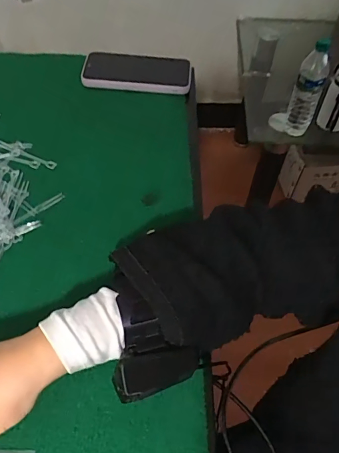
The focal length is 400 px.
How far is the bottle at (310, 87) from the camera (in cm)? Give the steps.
Endpoints: (325, 38), (293, 136)
Real size: about 25.5 cm
Size in pixels = sqrt((325 - 293)^2 + (136 - 38)^2) = 103 px
Distance = focal length * real size / size in pixels = 400 * 25.5 / 103 = 99.0 cm
